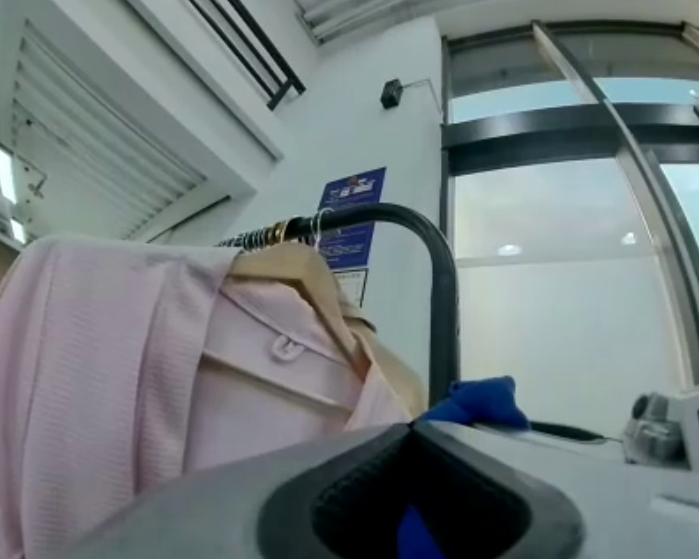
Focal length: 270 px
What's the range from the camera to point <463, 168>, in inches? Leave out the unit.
50.0
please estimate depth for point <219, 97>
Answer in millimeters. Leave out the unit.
1291
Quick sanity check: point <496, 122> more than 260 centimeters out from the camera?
no
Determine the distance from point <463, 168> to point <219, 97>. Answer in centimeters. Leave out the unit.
136.6
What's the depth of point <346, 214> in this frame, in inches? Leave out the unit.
13.0
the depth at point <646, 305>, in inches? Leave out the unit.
22.6
